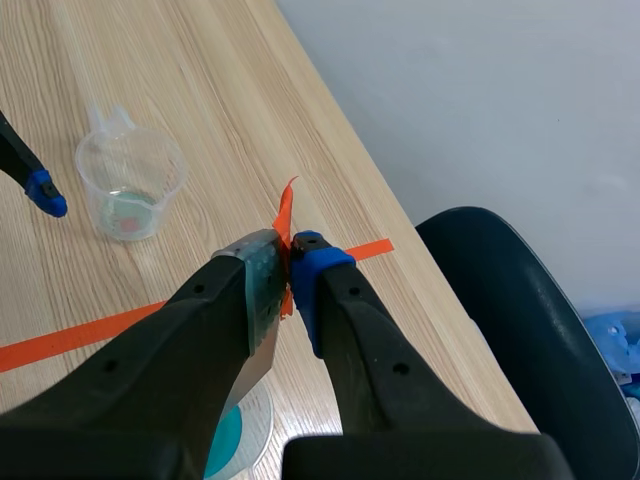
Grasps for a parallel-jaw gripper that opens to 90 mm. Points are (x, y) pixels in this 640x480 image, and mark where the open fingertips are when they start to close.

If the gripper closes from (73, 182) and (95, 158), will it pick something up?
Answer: No

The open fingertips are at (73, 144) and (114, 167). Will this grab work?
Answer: Yes

